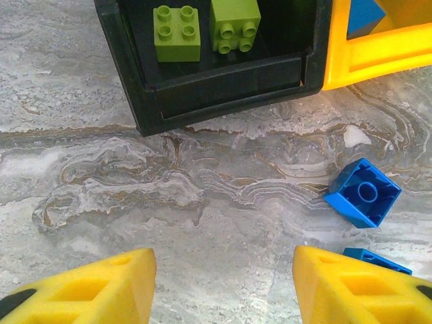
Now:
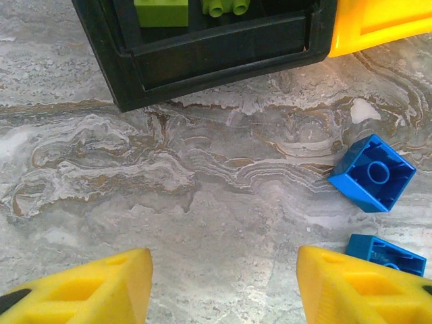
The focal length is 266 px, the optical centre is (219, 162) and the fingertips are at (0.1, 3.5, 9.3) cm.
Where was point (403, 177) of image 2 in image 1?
[390, 197]
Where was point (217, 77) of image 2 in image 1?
[225, 107]
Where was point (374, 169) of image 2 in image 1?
[364, 189]
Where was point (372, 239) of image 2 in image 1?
[362, 252]
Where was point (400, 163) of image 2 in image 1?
[387, 184]
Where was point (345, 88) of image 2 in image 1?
[339, 116]
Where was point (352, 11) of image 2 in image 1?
[341, 53]
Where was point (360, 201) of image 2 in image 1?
[351, 217]
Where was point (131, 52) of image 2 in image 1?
[154, 87]
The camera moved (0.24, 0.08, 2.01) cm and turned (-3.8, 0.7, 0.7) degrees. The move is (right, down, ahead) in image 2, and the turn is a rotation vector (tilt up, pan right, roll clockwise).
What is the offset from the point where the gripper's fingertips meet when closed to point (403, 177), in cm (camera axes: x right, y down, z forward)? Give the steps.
Same point in image 1: (390, 197)
Lens distortion: small
Corrected for the turn = (390, 197) rotated by (3.8, -0.7, -0.7) degrees = (385, 177)
Disparity in x = 385 − 403 = -18 px
Pixels from centre = 385 − 219 = 166 px
Depth = (focal length × move right − pixels from centre × move ahead) ÷ disparity = (266 × 0.24 − 166 × 2.01) ÷ (-18) = (63.84 − 333.66) ÷ (-18) = -269.82 ÷ (-18) = 15.0 cm
Right of the camera = (x − centre x) × depth ÷ focal length = (403 − 219) × 15.0 ÷ 266 = 10.4 cm
Down from the camera = (y − centre y) × depth ÷ focal length = (177 − 162) × 15.0 ÷ 266 = 0.8 cm
From the fingertips = (right, down, depth) − fingertips = (10.4, 0.8, 15.0) − (0.1, 3.5, 9.3) = (10.3, -2.7, 5.7) cm
Between the fingers? no
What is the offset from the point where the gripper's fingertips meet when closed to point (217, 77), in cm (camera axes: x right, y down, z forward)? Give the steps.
Same point in image 1: (225, 107)
Lens distortion: small, but there's too little parallax to triangulate reliably
Estimated depth ≈ 13.9 cm
Right of the camera = (x − centre x) × depth ÷ focal length = (217 − 219) × 13.9 ÷ 266 = -0.1 cm
Down from the camera = (y − centre y) × depth ÷ focal length = (77 − 162) × 13.9 ÷ 266 = -4.4 cm
From the fingertips = (right, down, depth) − fingertips = (-0.1, -4.4, 13.9) − (0.1, 3.5, 9.3) = (-0.2, -7.9, 4.6) cm
Between the fingers? no
